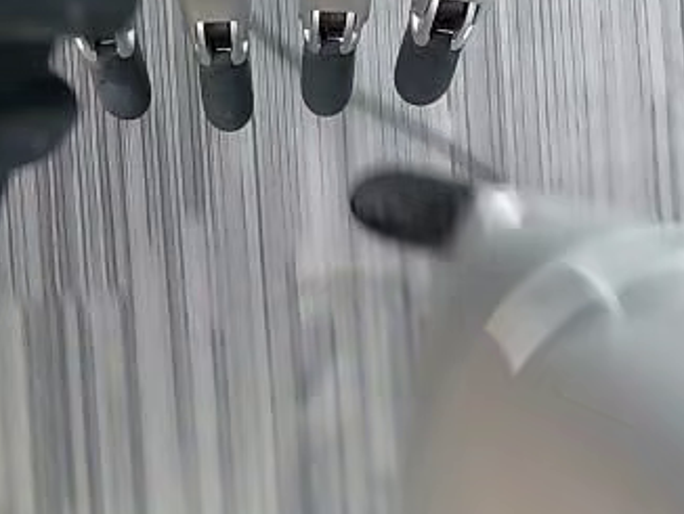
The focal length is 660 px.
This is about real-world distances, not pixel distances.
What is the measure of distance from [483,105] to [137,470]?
467mm

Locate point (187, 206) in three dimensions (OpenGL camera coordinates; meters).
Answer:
(-0.148, 0.049, -0.624)

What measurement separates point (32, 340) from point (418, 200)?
1.320 ft

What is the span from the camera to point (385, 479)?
61.9 cm

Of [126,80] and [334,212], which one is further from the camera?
[334,212]

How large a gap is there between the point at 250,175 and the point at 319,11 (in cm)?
47.3

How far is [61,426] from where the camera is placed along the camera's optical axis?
630mm

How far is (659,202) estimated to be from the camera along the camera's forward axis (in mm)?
614

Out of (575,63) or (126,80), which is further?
(575,63)

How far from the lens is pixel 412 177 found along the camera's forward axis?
61.6 centimetres

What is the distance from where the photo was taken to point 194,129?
62.4 cm

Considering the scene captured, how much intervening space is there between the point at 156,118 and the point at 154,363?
0.792ft

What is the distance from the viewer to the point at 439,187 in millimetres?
616

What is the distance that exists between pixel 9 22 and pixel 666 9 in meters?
0.656

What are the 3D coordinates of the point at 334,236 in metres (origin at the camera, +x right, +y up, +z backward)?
(-0.009, 0.020, -0.619)

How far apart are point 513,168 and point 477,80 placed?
82mm

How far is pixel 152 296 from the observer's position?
0.626m

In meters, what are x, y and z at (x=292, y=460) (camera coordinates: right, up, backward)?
(-0.047, -0.190, -0.622)

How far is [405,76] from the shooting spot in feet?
0.600

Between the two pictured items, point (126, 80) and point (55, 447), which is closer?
point (126, 80)

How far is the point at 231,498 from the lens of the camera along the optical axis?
24.56 inches
